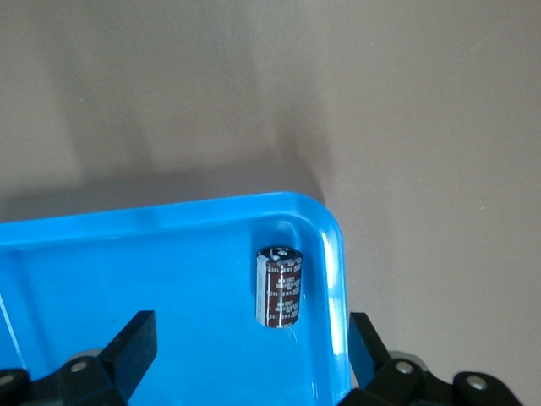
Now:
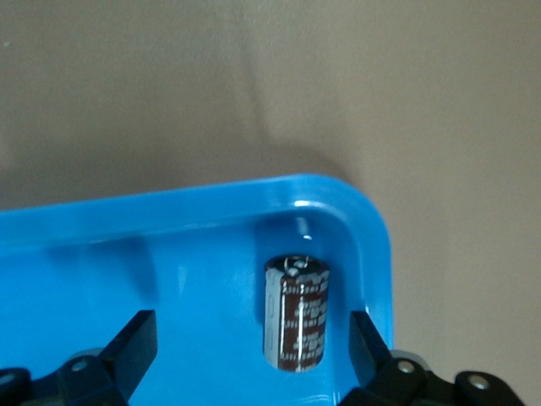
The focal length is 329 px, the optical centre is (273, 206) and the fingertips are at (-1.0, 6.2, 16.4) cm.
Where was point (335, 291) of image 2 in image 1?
[307, 273]
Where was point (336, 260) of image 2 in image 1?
[307, 251]
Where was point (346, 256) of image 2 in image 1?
[313, 248]
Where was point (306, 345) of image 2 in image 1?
[284, 309]
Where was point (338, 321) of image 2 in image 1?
[310, 295]
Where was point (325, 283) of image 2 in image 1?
[298, 266]
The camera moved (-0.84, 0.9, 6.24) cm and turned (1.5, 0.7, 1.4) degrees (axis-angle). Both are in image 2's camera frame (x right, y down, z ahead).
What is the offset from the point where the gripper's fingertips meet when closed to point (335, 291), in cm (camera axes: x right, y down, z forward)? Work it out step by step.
In image 1: (307, 273)
Lens distortion: small
Corrected for the turn = (307, 273) rotated by (-1.5, -0.7, -1.4) degrees = (305, 281)
Disparity in x = 305 - 335 = -30 px
Pixels from centre = 305 - 273 = 32 px
Depth = (focal length · move right - pixels from centre · move ahead) / disparity = (329 · (-0.84) - 32 · 6.24) / (-30) = (-276.36 - 199.68) / (-30) = -476.04 / (-30) = 15.9 cm
Right of the camera = (x - centre x) · depth / focal length = (335 - 273) · 15.9 / 329 = 3.0 cm
Down from the camera = (y - centre y) · depth / focal length = (291 - 206) · 15.9 / 329 = 4.1 cm
From the fingertips = (right, down, depth) - fingertips = (3.0, 4.1, 15.9) - (-1.0, 6.2, 16.4) = (4.0, -2.1, -0.5) cm
Between the fingers? no
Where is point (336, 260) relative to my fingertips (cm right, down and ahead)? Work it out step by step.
In image 1: (307, 251)
Lens distortion: small
Corrected for the turn = (307, 251) rotated by (-1.5, -0.7, -1.4) degrees = (304, 259)
Disparity in x = 304 - 336 = -32 px
Pixels from centre = 304 - 273 = 31 px
Depth = (focal length · move right - pixels from centre · move ahead) / disparity = (329 · (-0.84) - 31 · 6.24) / (-32) = (-276.36 - 193.44) / (-32) = -469.8 / (-32) = 14.7 cm
Right of the camera = (x - centre x) · depth / focal length = (336 - 273) · 14.7 / 329 = 2.8 cm
Down from the camera = (y - centre y) · depth / focal length = (260 - 206) · 14.7 / 329 = 2.4 cm
From the fingertips = (right, down, depth) - fingertips = (2.8, 2.4, 14.7) - (-1.0, 6.2, 16.4) = (3.8, -3.8, -1.7) cm
Between the fingers? no
